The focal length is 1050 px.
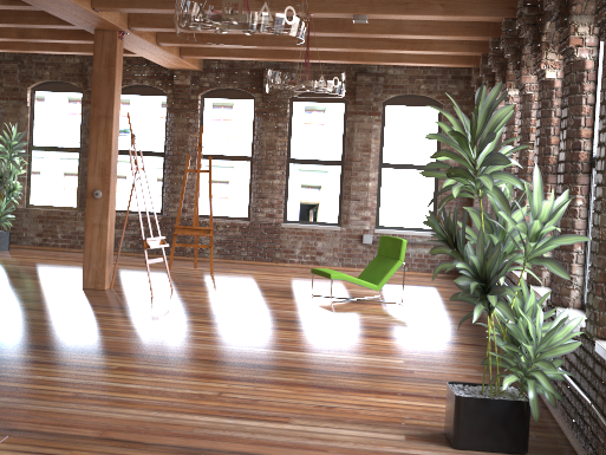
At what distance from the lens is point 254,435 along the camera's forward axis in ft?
19.8

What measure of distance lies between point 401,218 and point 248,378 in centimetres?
956

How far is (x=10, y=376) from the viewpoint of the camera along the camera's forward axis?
7.16 meters

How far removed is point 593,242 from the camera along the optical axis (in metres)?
6.20

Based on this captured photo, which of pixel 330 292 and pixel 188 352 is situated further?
pixel 330 292

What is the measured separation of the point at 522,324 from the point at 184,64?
10782mm

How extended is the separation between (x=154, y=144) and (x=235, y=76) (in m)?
1.80

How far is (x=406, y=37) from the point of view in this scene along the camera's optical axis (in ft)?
39.5

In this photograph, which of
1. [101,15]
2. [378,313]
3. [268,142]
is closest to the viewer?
[101,15]

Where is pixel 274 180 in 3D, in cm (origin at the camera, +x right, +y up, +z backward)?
(-47, 77, -1695)

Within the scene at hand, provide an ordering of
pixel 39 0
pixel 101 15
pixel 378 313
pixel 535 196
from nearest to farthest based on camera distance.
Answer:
pixel 535 196, pixel 39 0, pixel 101 15, pixel 378 313

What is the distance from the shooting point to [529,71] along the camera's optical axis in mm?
10209

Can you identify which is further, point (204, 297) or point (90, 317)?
point (204, 297)

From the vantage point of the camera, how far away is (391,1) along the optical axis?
10417 millimetres

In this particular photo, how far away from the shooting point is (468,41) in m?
13.2

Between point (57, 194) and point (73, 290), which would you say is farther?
point (57, 194)

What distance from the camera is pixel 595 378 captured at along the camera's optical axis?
590cm

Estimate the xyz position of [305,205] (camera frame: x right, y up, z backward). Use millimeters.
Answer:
(29, 366, -17074)

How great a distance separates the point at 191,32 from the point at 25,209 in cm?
1159

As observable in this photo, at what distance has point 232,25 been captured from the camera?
19.4 feet

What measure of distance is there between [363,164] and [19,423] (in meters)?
11.4

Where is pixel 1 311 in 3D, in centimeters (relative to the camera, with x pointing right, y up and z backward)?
(-297, -83, -1013)

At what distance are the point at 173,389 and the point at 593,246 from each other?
289 centimetres
